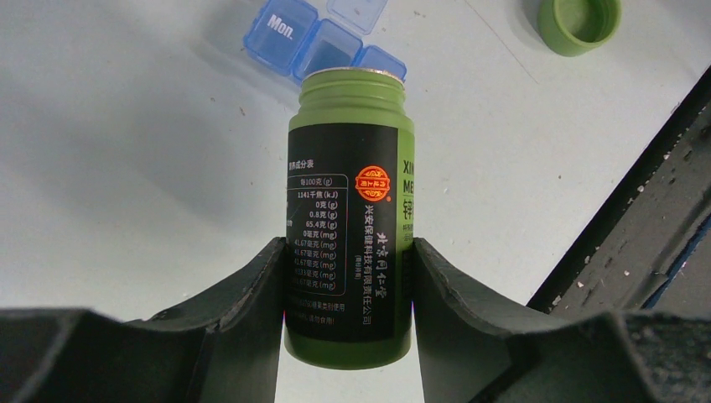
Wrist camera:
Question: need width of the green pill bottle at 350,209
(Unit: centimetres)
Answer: About 4.6cm, judging by the image.

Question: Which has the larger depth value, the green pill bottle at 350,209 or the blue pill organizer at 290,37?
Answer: The blue pill organizer is further away.

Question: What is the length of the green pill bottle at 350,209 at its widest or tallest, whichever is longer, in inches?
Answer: I'd put the green pill bottle at 350,209 at 4.0in.

